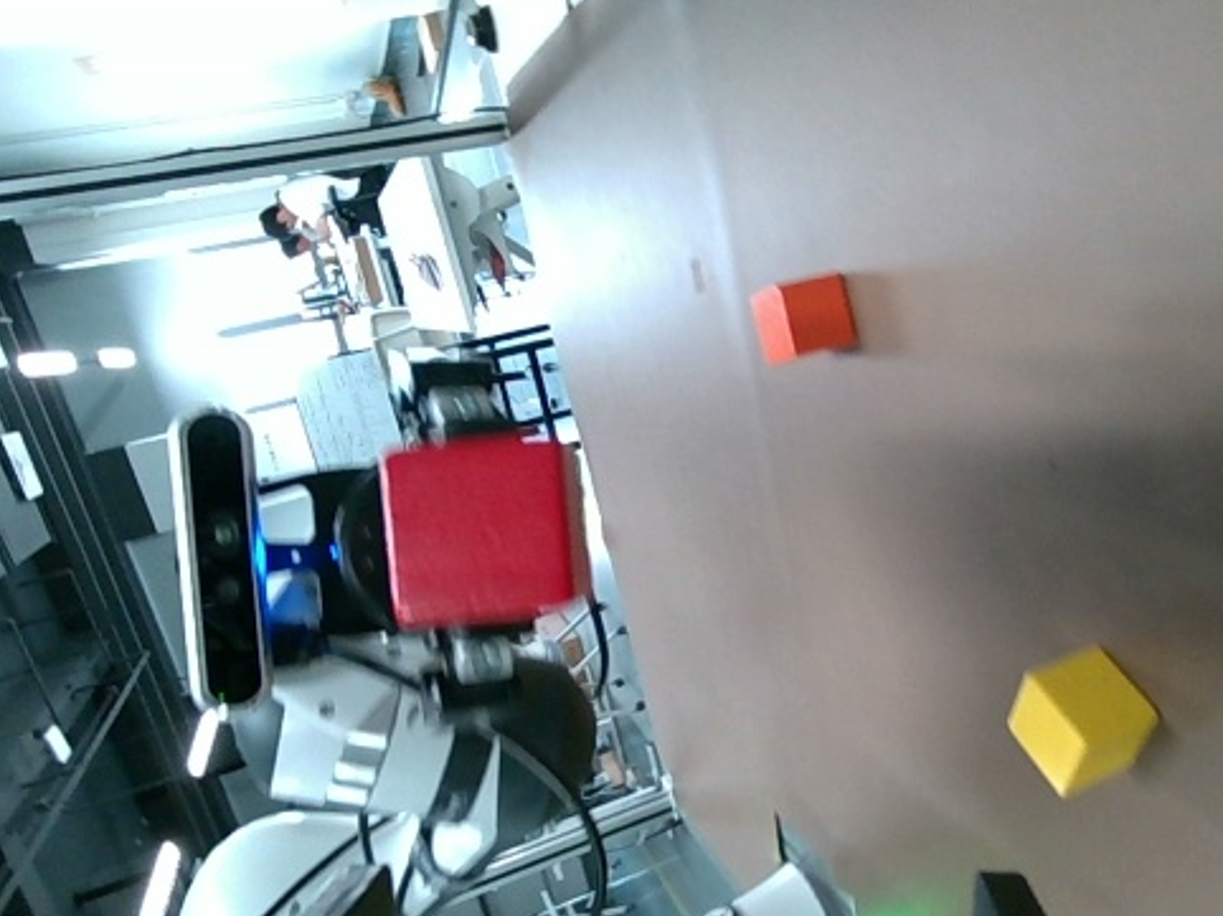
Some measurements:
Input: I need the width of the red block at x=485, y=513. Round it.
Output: 2 in.
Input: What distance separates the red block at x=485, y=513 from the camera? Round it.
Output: 11 in.
